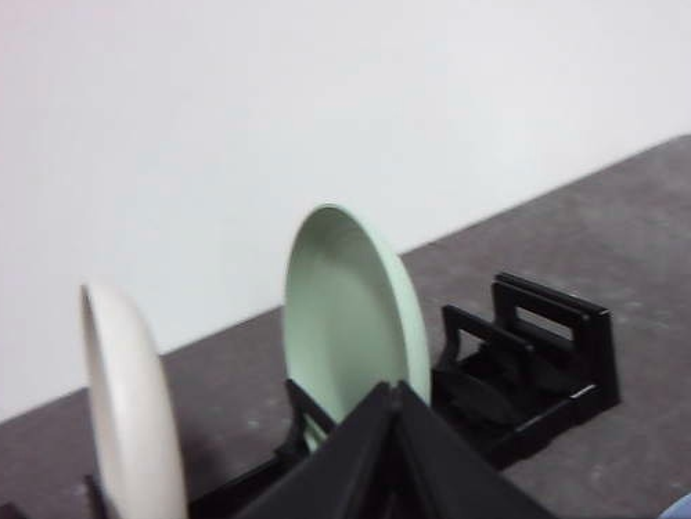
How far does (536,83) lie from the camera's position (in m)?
0.88

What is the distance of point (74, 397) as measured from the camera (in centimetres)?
71.3

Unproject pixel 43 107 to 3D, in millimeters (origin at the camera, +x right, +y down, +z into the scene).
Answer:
(-298, -151, 654)

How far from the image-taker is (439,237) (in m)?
0.88

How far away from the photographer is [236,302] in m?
0.78

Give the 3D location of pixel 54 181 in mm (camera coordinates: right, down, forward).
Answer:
(-296, -79, 673)

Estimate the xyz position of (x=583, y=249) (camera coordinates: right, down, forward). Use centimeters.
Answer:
(27.9, -1.2, 72.0)

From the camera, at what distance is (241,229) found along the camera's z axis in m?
0.76

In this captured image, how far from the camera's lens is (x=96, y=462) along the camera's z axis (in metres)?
0.58

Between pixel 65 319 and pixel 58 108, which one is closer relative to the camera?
pixel 58 108

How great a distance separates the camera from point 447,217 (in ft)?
2.88

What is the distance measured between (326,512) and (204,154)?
26.84 inches

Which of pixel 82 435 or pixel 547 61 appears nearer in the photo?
pixel 82 435

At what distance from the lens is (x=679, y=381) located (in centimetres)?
46.1

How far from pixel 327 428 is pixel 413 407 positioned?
303 mm

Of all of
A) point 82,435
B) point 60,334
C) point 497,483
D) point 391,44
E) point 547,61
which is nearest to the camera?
point 497,483

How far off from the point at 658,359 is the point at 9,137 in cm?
63.5

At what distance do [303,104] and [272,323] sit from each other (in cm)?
26.4

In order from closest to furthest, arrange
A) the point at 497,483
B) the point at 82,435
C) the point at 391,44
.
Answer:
the point at 497,483 → the point at 82,435 → the point at 391,44

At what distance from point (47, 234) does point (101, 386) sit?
1.043 ft

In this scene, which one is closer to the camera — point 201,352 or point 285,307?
point 285,307

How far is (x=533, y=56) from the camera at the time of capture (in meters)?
0.87

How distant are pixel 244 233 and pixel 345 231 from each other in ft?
1.26
